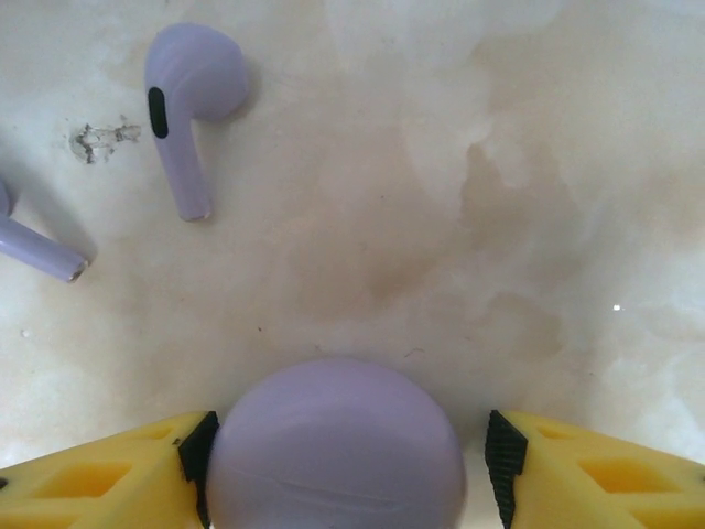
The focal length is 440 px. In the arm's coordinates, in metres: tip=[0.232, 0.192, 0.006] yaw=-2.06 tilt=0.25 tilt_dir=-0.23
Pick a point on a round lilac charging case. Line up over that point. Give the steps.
Round lilac charging case: at (335, 446)
Going straight down, the gripper lands at: (355, 432)
Gap right in the picture ≈ -0.002 m
Gap up in the picture ≈ 0.009 m (measured parallel to the ground, though from here the point appears below the landing spot)
Picture right, in the arm's axes = (cos(yaw), sin(yaw)) = (cos(-2.06), sin(-2.06)) = (-0.470, -0.883)
Picture up, in the arm's axes = (-sin(yaw), cos(yaw)) = (0.883, -0.470)
Move = gap right × picture right + gap up × picture up = -0.002 × (-0.470, -0.883) + 0.009 × (0.883, -0.470) = (0.009, -0.002) m
Target = tip + move = (0.232, 0.192) + (0.009, -0.002) = (0.241, 0.190) m
Distance to move = √(0.009² + (-0.002)²) = 0.009 m
Lined up already (within 0.02 m)? 0.009 < 0.02, so yes
